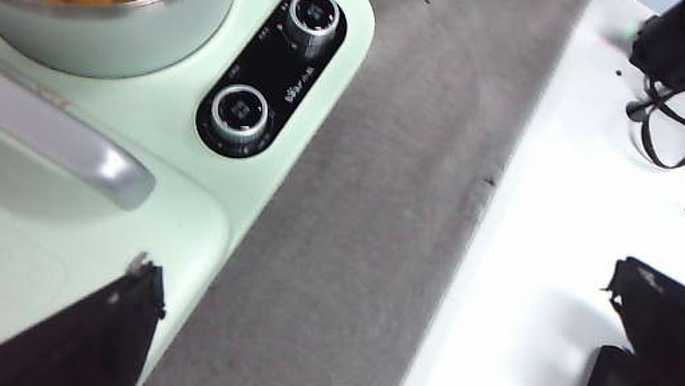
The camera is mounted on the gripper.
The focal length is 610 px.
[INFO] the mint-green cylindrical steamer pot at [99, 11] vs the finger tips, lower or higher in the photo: Higher.
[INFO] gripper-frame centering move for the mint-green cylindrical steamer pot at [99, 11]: Left by 13.9 cm, up by 2.3 cm.
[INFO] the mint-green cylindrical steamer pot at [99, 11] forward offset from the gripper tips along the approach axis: 18.8 cm.
